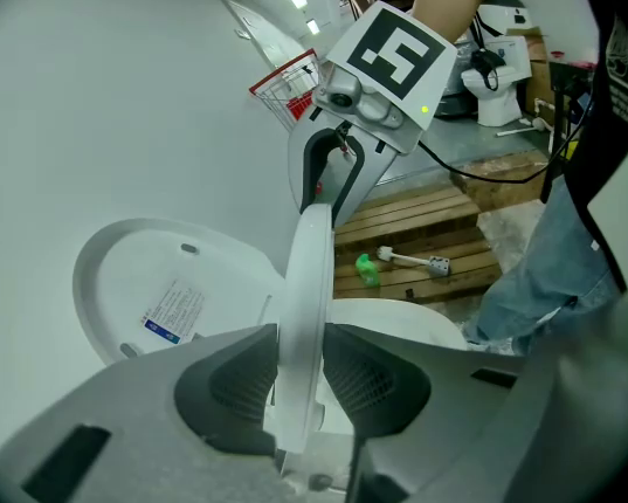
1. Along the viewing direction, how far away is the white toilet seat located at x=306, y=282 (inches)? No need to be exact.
Somewhere near 5in.
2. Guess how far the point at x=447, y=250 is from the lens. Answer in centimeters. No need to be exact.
Roughly 83cm.
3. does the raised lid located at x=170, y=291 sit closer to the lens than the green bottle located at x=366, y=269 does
yes
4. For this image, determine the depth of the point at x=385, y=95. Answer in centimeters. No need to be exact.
Looks like 9cm.
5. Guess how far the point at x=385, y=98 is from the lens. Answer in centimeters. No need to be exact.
That's 10cm.
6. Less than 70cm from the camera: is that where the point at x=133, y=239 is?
yes
